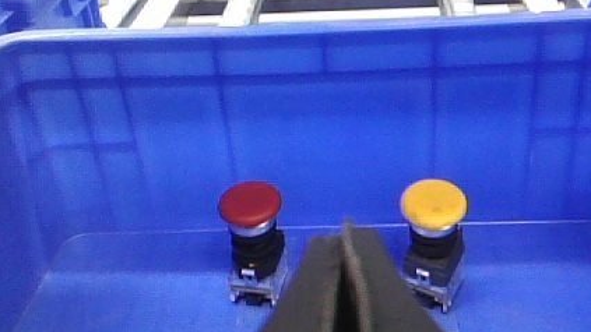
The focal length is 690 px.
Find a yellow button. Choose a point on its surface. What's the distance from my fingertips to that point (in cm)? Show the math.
Where the fingertips would meet: at (347, 284), depth: about 11.7 cm
Yellow button: at (435, 202), depth: about 40.3 cm
Ahead = object depth - fingertip depth = 40.3 - 11.7 = 28.6 cm
Right of the fingertips: about 5.9 cm
Down from the fingertips: about 3.1 cm
Distance = sqrt(ahead^2 + right^2 + down^2) = sqrt(28.6^2 + 5.9^2 + 3.1^2) = 29.4 cm
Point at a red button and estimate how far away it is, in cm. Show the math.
Position in the image: (252, 202)
Opposite edges: (220, 204), (281, 204)
Span in the image = 281 - 220 = 61 px
True span: about 3.8 cm
Distance = focal length * true span / span in the image = 690 * 3.8 / 61 = 43.0 cm
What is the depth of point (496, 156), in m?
0.472
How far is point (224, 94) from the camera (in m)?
0.452
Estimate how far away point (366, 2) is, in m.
1.128
